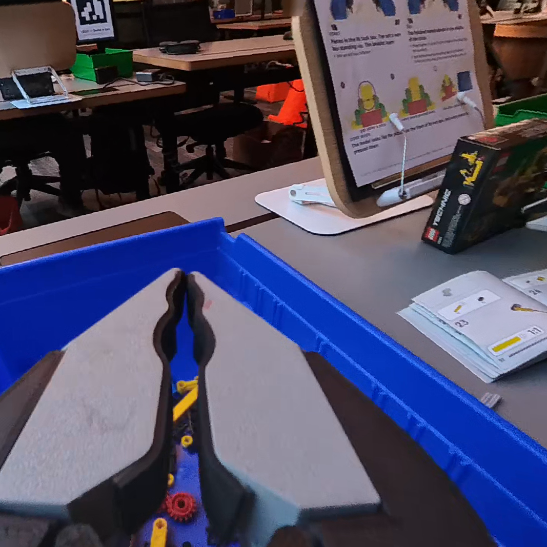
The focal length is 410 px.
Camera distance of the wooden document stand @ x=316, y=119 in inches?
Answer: 17.7 inches
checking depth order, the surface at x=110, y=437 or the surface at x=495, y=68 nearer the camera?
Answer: the surface at x=110, y=437
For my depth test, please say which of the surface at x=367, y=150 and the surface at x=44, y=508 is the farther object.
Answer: the surface at x=367, y=150
